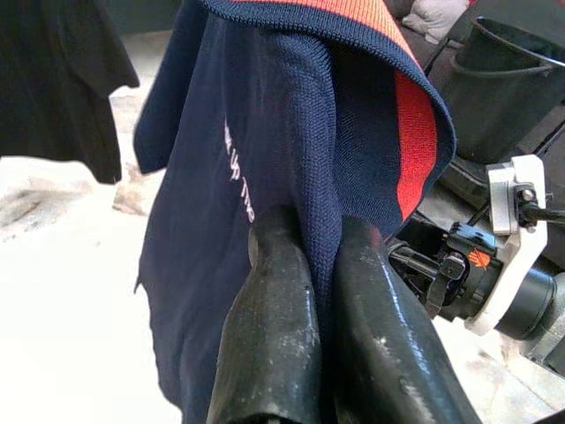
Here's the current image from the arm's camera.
### Tell me the distance from the camera to point (x=106, y=335).
A: 175.0 cm B: 83.0 cm
B: 83.0 cm

### Does point (x=327, y=55) lie beyond 3.4 cm of the camera?
A: No B: Yes
B: Yes

### How far is point (x=538, y=163) from me, looking through this camera?
A: 19.6 cm B: 10.9 cm
A: 19.6 cm

### Tell me the distance from the viewpoint to point (x=99, y=61).
A: 126.8 cm B: 223.6 cm C: 71.9 cm
C: 71.9 cm

### camera to point (x=425, y=225) distance pls
A: 39.7 cm B: 25.0 cm
B: 25.0 cm

